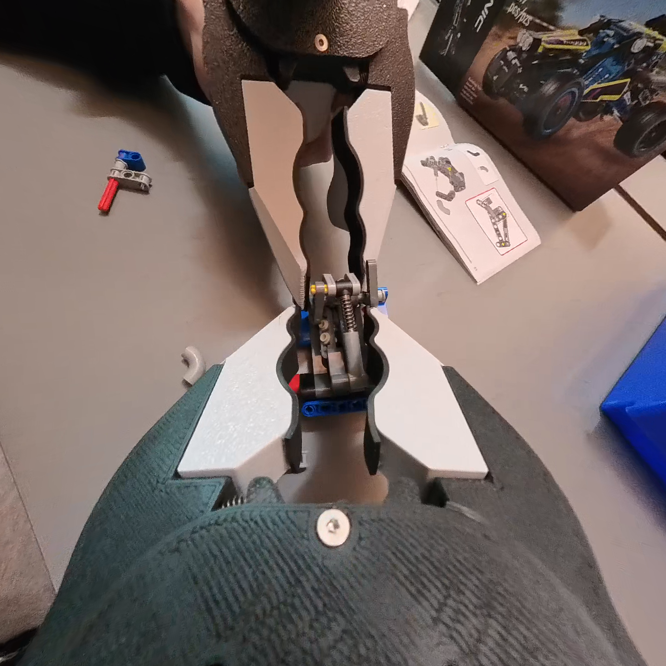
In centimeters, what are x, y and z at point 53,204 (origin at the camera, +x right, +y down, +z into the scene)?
(-16.6, -7.6, 16.6)

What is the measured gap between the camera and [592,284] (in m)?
0.265

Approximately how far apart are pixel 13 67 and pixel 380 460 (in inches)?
13.28

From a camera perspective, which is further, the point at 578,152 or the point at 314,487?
the point at 578,152

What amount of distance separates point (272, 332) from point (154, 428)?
1.97 inches

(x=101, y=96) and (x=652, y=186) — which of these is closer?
(x=101, y=96)

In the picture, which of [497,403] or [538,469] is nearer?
[538,469]

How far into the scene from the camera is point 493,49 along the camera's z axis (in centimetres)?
27.4

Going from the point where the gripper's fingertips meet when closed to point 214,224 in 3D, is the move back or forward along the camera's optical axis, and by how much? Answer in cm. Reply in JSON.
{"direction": "forward", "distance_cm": 3.5}

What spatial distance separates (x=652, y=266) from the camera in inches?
11.83

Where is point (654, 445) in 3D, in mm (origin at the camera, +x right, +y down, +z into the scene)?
(209, 73, 182)

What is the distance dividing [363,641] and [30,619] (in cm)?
27.0

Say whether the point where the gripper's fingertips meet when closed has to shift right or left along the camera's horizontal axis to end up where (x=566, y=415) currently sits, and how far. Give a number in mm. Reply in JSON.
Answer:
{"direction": "right", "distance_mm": 170}

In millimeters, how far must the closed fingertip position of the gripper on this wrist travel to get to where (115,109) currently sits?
219

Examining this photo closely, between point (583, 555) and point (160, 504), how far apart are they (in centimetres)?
8.0

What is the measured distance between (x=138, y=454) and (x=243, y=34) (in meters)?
0.156

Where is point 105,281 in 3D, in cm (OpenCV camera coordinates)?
(-12.8, -2.9, 15.8)

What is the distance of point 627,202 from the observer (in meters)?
0.337

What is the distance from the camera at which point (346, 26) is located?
0.388 feet

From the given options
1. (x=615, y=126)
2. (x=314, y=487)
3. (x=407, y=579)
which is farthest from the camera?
(x=615, y=126)

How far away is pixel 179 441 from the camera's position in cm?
6.8

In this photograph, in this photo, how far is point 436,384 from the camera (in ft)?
0.280

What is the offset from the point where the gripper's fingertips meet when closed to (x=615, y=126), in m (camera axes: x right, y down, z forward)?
(0.248, -0.167, 0.093)

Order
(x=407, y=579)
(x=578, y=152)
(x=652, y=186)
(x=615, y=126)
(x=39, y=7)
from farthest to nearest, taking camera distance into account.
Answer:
(x=652, y=186), (x=578, y=152), (x=615, y=126), (x=39, y=7), (x=407, y=579)

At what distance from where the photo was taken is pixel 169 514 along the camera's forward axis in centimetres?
5.5

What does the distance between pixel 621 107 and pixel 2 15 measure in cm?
46.1

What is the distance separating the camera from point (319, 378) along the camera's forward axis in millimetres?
145
